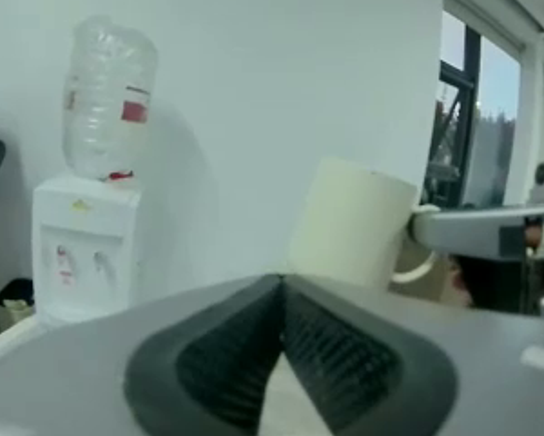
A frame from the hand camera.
foreground pick, the cup at x=352, y=220 vs the point at x=124, y=240: The cup at x=352, y=220.
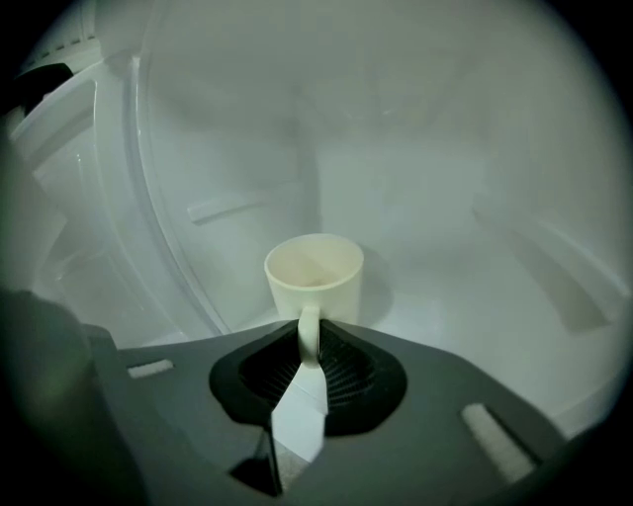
foreground pick, the point at x=349, y=342 vs the point at x=269, y=182: The point at x=349, y=342.
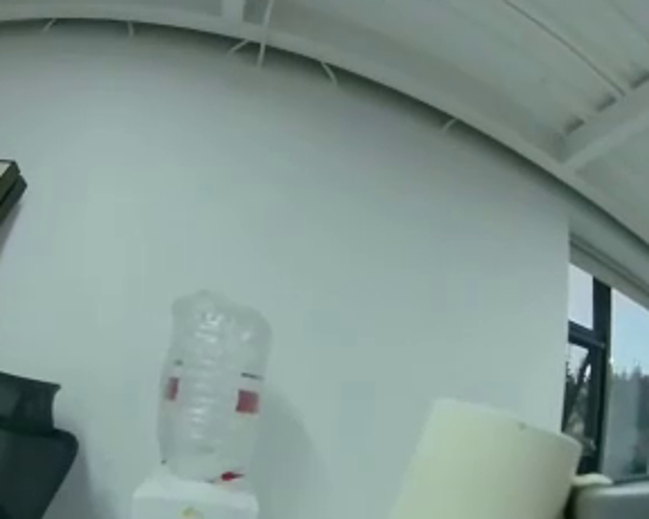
foreground pick, the mug at x=483, y=484 vs the point at x=297, y=450: The mug at x=483, y=484.
